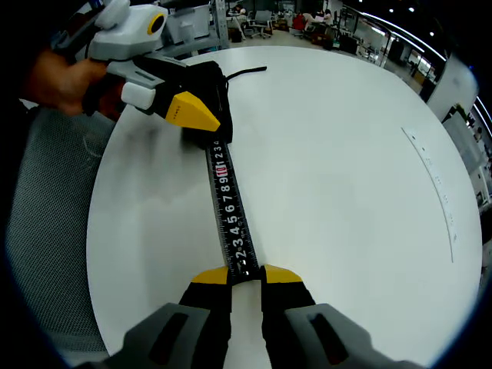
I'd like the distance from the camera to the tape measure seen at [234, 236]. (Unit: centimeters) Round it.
Estimated at 12 cm.
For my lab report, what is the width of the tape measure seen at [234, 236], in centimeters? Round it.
2 cm wide.
